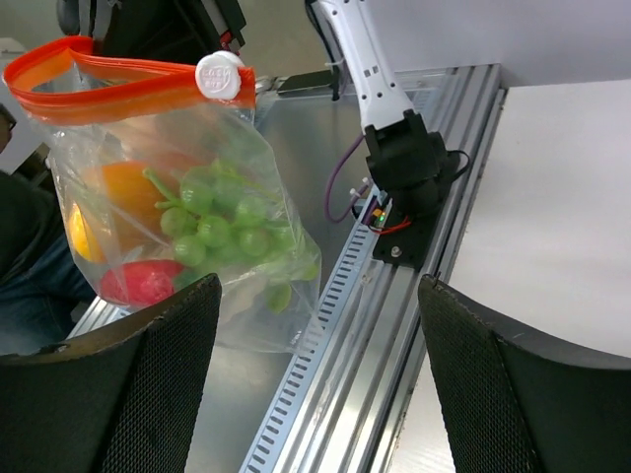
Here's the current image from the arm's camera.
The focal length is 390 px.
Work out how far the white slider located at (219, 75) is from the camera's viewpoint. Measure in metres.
about 0.135 metres
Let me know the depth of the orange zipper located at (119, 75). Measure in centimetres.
about 17.8 centimetres
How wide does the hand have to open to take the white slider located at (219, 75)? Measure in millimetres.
about 17 millimetres
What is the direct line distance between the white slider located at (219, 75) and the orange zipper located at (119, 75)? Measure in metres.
about 0.075 metres
